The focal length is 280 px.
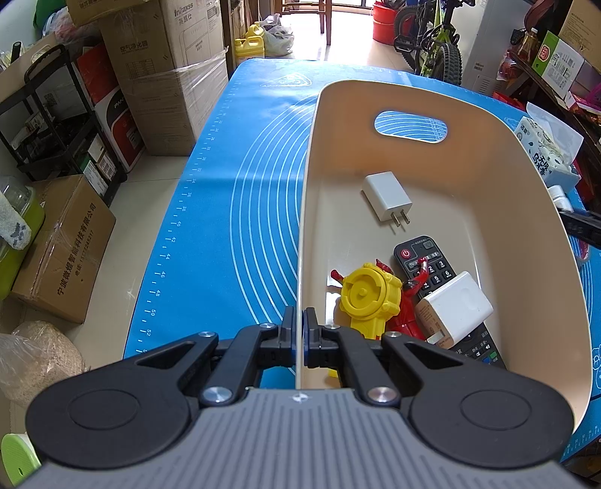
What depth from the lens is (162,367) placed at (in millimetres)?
69

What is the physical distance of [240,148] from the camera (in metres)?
0.339

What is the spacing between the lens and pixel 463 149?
258 mm

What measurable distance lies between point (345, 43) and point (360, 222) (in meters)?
1.926

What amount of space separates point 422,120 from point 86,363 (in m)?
0.983

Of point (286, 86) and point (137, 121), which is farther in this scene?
point (137, 121)

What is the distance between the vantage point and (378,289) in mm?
194

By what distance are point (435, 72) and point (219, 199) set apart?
737 millimetres

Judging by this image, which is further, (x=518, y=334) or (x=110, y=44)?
(x=110, y=44)

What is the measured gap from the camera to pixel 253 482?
0.033m

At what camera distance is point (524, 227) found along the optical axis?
0.644 ft

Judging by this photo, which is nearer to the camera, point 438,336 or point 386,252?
point 438,336

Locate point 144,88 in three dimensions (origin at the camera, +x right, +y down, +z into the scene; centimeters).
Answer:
(-50.7, -50.4, 69.2)

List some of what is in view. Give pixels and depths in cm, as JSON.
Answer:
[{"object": "bin", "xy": [518, 233], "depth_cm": 20.4}, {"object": "white adapter", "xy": [455, 312], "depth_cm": 18.4}, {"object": "charger", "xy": [387, 201], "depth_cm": 26.8}, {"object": "yellow toy", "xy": [370, 297], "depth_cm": 19.6}, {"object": "remote", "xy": [432, 267], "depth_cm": 23.7}]

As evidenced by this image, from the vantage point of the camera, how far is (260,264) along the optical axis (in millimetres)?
259

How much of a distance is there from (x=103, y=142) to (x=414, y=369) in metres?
1.060

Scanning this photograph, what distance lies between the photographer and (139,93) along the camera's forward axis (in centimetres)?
71.0

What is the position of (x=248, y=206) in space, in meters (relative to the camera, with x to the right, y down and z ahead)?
(-0.057, -0.042, 0.292)
